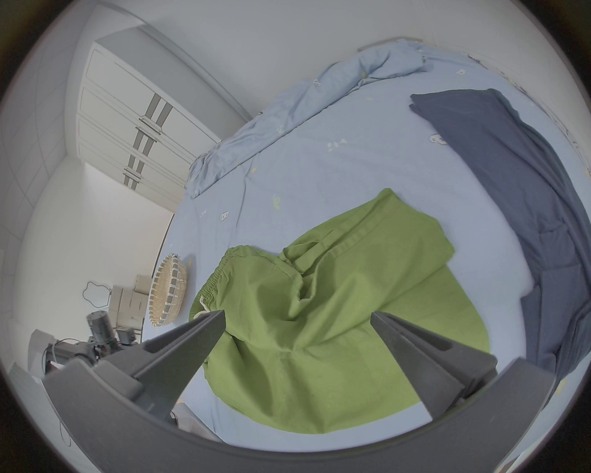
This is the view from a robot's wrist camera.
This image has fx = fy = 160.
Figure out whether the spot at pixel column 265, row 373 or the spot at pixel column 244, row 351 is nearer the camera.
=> The spot at pixel column 265, row 373.
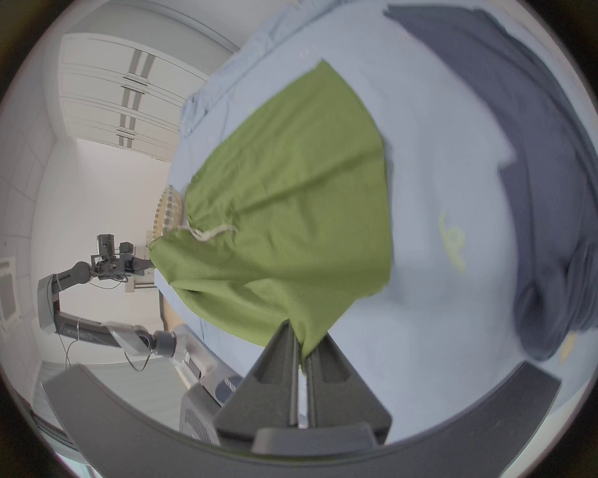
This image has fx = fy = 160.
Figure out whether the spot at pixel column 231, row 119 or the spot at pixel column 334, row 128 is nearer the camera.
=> The spot at pixel column 334, row 128.
